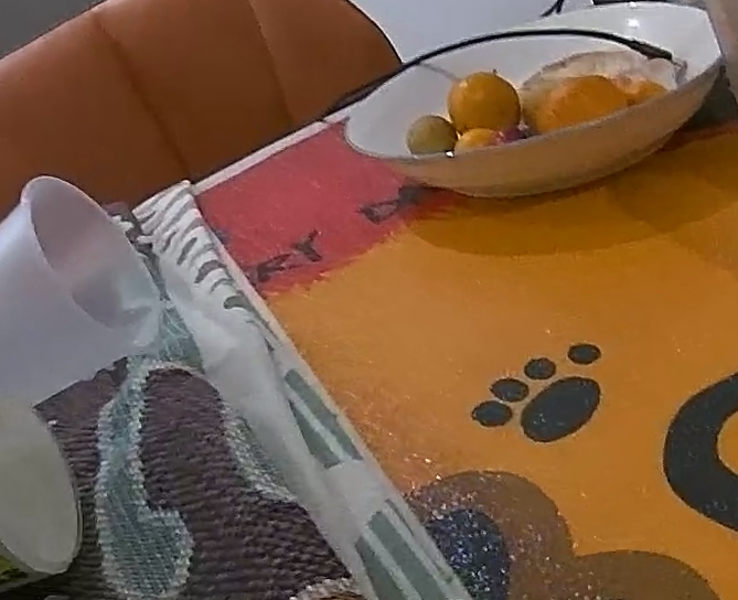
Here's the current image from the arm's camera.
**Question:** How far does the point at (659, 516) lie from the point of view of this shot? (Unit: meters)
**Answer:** 0.190 m.

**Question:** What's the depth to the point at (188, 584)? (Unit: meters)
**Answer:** 0.201 m.

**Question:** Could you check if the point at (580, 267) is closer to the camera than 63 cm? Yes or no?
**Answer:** Yes.

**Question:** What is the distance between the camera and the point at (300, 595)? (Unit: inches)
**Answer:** 6.7 in.

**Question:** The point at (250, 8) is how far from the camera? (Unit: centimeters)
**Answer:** 79.7 cm.

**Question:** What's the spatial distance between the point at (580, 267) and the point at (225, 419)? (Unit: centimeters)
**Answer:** 14.4 cm.

